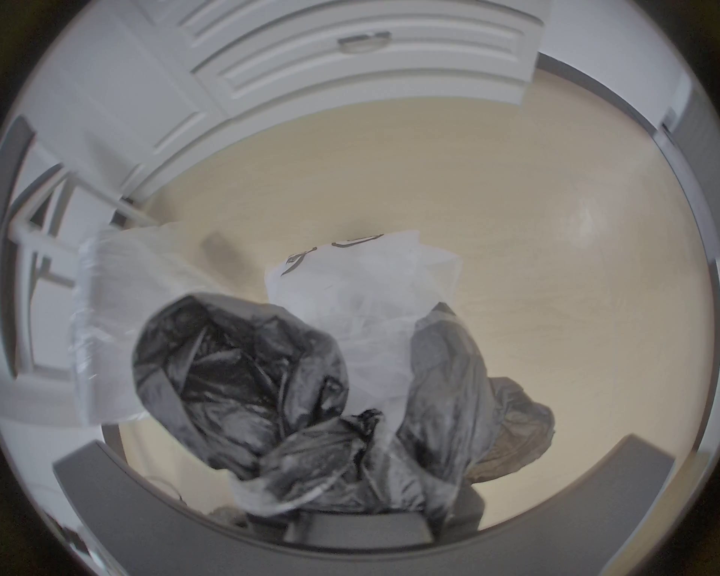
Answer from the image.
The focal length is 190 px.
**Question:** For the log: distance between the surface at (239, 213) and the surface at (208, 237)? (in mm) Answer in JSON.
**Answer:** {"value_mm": 102}

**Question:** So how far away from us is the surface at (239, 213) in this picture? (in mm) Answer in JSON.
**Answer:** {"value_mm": 368}

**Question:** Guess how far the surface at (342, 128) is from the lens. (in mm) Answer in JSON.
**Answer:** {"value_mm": 375}

